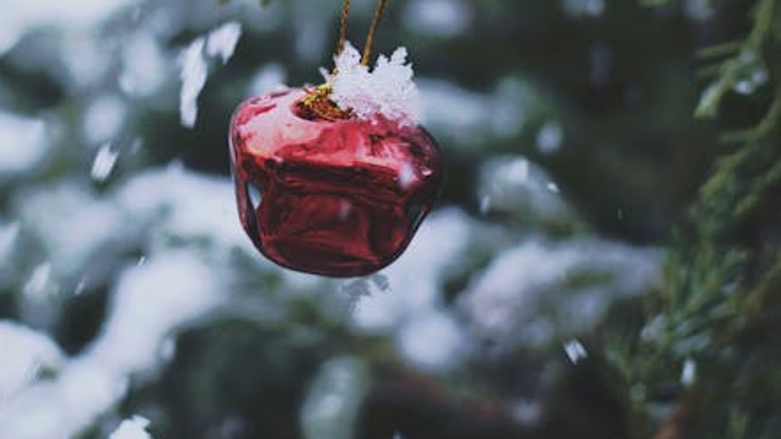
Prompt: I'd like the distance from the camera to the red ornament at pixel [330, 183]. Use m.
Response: 0.209 m

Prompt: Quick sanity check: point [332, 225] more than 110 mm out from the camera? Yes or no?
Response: Yes

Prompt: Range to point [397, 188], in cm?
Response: 21.0 cm

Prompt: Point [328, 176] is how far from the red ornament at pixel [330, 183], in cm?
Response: 0.1 cm

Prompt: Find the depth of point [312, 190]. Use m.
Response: 0.210 m

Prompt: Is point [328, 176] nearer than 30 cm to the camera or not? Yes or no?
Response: Yes

